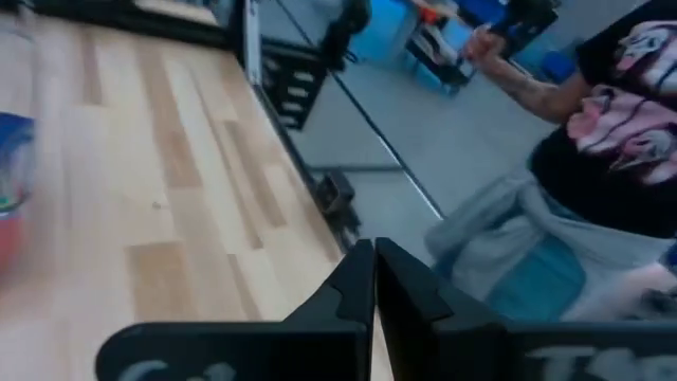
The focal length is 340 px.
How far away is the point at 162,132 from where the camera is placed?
465 mm

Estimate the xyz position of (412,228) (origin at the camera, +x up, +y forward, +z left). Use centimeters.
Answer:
(-20.3, 205.1, -42.1)

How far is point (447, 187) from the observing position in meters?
2.487

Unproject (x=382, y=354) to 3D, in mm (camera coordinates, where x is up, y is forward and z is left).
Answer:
(-176, 375, -45)

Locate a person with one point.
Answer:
(619, 139)

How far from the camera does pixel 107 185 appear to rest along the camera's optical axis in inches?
14.67

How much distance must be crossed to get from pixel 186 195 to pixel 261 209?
92 mm

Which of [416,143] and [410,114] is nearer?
[416,143]

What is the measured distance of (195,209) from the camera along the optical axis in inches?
15.83

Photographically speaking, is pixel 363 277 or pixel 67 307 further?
pixel 67 307

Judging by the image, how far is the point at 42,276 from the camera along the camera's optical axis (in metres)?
0.288

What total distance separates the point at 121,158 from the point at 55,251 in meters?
0.139

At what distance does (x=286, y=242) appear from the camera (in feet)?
1.396

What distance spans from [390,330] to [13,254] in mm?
348

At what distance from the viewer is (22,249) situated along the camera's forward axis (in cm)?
29.6

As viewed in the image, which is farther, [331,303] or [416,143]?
[416,143]

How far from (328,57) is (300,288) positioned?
0.655m

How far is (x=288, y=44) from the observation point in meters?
0.823
